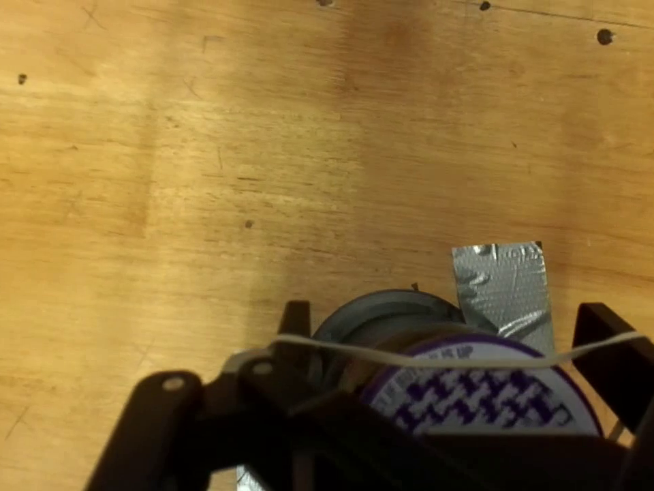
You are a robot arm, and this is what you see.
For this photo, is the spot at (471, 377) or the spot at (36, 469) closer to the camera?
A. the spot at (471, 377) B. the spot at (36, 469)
A
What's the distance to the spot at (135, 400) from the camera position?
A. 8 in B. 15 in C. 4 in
C
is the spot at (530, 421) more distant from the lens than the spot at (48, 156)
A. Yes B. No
B
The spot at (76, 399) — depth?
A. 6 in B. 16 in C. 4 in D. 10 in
D
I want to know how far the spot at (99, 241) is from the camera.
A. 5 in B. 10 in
B
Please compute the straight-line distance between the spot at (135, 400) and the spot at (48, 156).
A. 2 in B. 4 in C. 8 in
C
